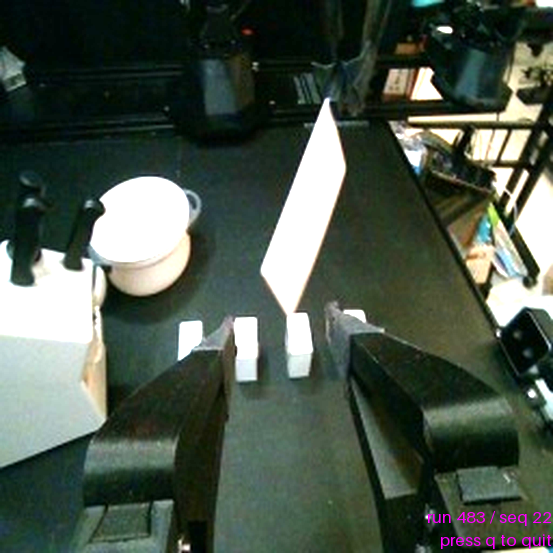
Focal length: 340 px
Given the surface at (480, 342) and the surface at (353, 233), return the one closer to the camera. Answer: the surface at (480, 342)
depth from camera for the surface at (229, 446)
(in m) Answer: approximately 0.318 m
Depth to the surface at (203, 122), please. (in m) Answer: approximately 0.551 m
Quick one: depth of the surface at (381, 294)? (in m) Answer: approximately 0.416 m
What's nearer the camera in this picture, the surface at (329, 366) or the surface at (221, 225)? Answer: the surface at (329, 366)
